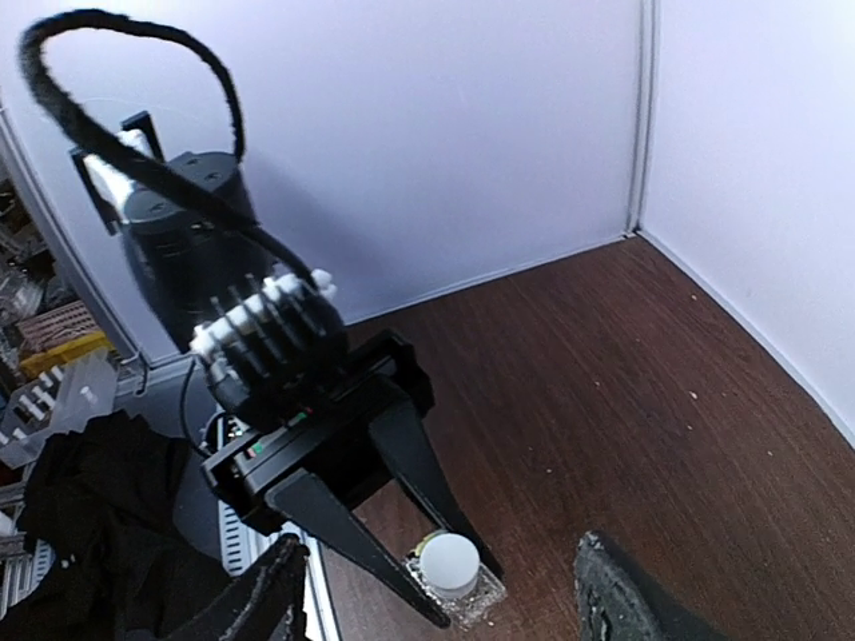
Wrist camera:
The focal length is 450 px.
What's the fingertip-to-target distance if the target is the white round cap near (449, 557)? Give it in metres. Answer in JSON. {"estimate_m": 0.04}
